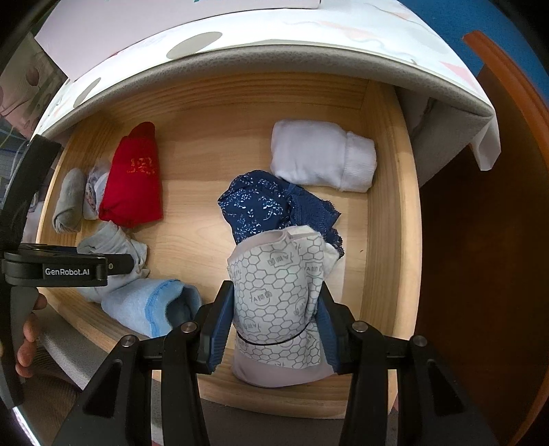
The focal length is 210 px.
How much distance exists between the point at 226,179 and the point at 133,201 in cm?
9.9

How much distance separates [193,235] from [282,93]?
193 millimetres

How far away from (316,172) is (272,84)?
0.444ft

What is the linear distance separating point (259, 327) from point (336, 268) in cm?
10.2

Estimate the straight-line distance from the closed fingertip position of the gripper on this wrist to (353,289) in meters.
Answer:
0.080

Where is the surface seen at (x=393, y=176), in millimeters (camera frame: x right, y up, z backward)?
(80, 38, -122)

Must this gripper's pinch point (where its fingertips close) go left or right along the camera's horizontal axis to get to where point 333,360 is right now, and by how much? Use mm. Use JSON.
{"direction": "right", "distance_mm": 21}

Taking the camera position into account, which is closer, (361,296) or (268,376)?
(268,376)

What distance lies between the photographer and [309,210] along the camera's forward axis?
0.542ft

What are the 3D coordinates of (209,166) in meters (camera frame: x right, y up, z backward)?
(-0.069, 0.070, -0.208)

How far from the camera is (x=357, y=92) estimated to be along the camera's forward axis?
184 millimetres

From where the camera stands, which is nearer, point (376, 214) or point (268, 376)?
point (268, 376)

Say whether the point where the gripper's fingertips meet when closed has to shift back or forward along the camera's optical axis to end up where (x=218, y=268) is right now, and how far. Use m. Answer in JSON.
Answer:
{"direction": "forward", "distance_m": 0.054}

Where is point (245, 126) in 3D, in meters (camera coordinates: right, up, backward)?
(-0.033, 0.120, -0.215)

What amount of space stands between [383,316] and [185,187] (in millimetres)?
214

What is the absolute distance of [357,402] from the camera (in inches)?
1.60

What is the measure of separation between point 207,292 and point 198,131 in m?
0.183

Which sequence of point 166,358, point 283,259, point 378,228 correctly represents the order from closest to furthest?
point 166,358 < point 283,259 < point 378,228

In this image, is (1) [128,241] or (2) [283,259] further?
(1) [128,241]

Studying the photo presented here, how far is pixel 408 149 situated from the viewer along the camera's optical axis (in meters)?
0.117

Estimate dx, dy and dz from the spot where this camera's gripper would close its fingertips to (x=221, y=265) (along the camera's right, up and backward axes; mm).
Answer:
(-50, 7, -55)

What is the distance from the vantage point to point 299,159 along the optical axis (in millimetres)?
167

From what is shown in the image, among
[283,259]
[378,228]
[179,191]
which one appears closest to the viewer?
[283,259]

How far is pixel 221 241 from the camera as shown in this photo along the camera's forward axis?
0.189 meters

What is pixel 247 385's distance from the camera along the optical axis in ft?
0.350

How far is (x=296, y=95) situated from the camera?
0.213 metres

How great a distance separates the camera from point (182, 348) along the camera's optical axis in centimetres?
6.2
